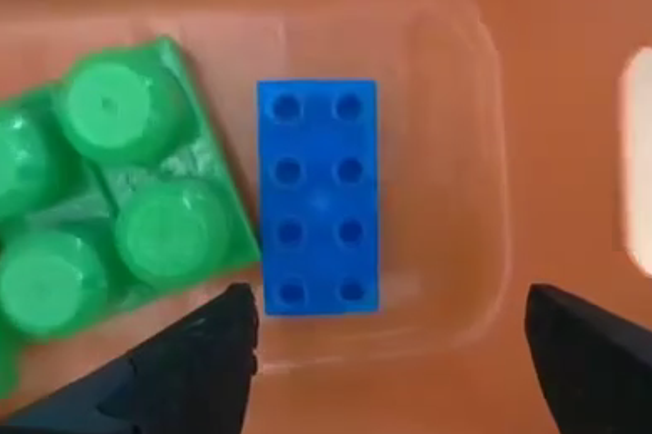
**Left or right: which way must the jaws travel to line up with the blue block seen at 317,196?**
left

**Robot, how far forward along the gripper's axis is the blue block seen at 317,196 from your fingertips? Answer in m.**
approximately 0.026 metres

